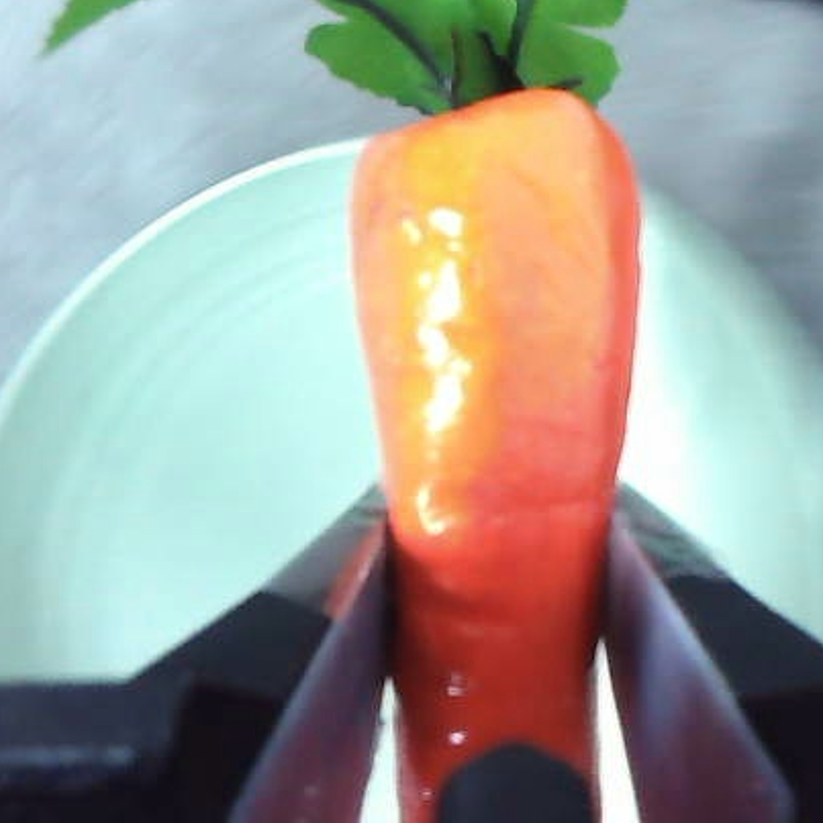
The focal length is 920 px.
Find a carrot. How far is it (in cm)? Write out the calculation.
Pixel: (495, 209)
Edges: (385, 464), (619, 443)
Span in the image = sqrt((619 - 385)^2 + (464 - 443)^2) = 235 px
Real span: about 3.2 cm
Depth = focal length * real span / span in the image = 920 * 3.2 / 235 = 12.5 cm
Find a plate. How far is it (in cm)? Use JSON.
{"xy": [178, 433], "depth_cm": 24.1}
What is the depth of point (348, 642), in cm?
10.4
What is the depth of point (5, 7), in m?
0.32
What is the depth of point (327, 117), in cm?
27.3
